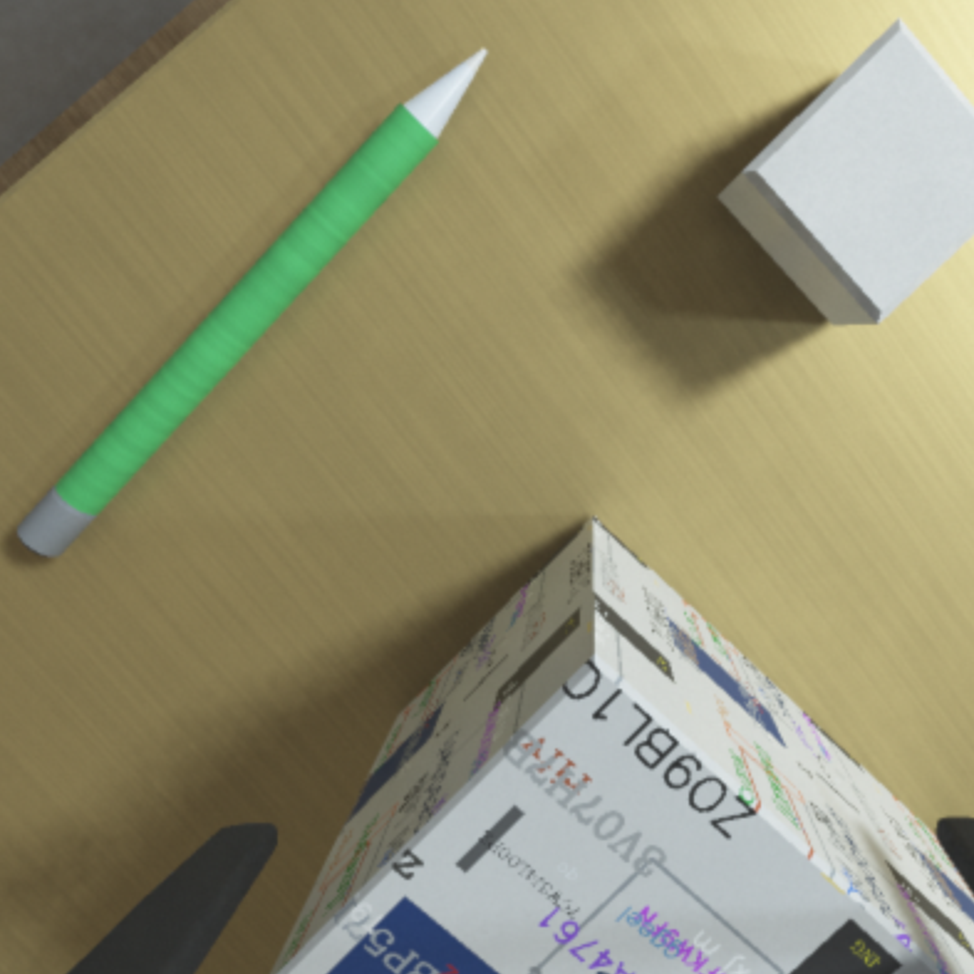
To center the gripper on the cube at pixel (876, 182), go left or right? Right
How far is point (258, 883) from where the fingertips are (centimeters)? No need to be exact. 10 cm
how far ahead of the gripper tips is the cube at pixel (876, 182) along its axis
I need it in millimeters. 26 mm
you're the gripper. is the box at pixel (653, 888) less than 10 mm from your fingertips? No
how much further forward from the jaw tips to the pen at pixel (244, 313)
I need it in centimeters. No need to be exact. 5 cm
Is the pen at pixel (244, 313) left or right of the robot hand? Left
